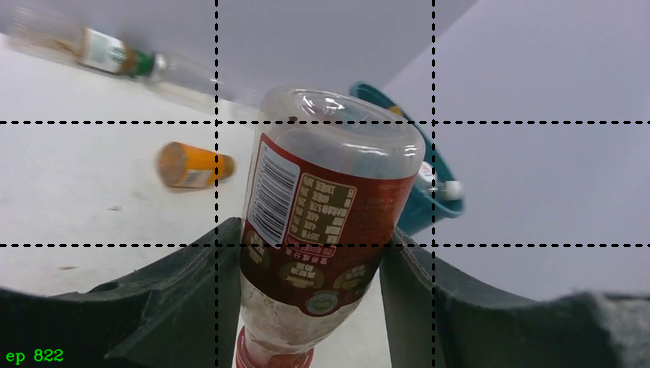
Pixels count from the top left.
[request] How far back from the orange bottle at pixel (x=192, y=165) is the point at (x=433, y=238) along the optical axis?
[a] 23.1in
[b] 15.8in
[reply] [b]
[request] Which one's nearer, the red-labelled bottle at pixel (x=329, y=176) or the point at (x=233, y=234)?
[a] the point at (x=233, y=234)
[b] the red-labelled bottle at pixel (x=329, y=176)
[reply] [b]
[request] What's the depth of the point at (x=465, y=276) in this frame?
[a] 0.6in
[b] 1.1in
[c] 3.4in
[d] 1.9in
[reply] [c]
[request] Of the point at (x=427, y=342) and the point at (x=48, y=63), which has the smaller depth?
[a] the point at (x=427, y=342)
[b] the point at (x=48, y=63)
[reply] [a]
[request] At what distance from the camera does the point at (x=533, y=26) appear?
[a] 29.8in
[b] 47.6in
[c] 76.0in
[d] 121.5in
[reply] [a]
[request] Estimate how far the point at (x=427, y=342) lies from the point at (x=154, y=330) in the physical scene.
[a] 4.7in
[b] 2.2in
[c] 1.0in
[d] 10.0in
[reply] [b]
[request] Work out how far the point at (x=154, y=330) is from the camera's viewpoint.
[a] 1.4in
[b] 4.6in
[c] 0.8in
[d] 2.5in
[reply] [d]
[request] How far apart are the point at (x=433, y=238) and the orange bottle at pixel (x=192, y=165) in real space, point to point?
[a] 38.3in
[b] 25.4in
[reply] [b]
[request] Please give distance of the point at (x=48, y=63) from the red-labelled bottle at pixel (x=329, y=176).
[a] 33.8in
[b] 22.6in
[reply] [b]
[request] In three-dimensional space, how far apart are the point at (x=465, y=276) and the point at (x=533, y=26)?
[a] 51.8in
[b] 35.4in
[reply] [b]
